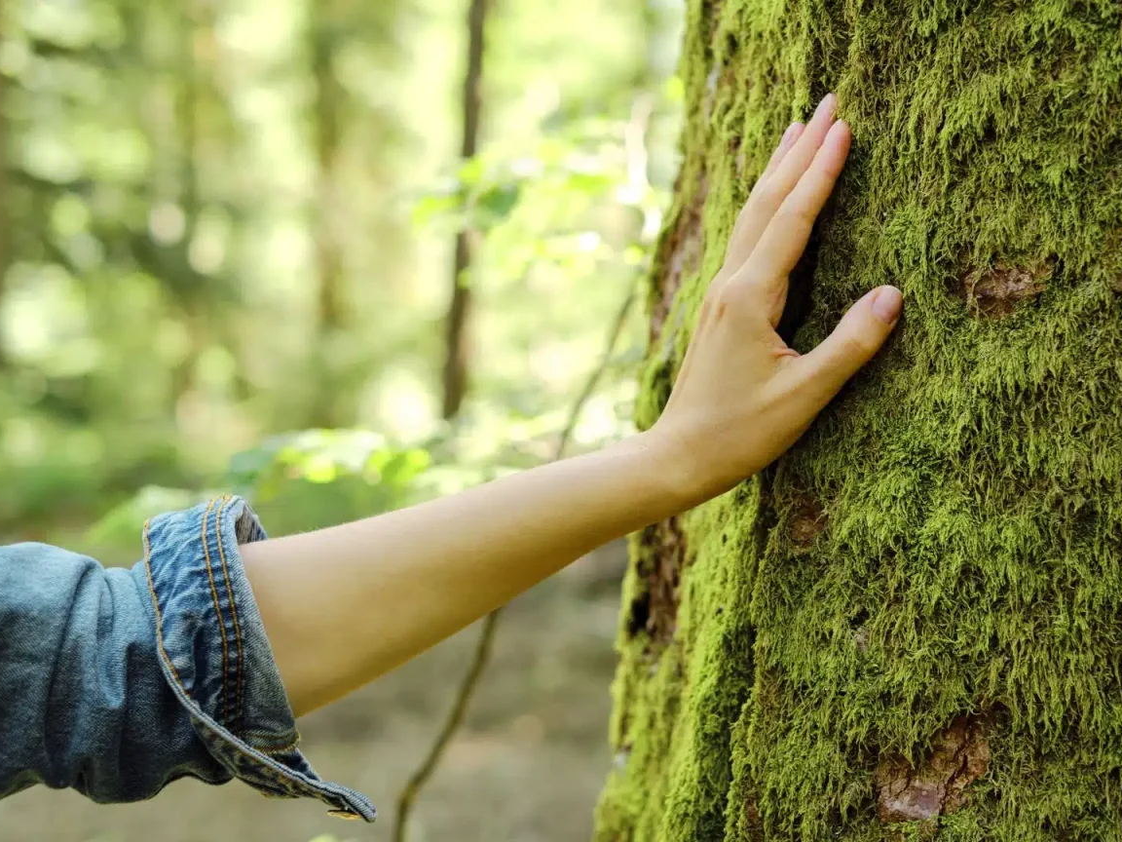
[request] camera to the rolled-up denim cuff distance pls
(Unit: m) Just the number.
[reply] 0.429
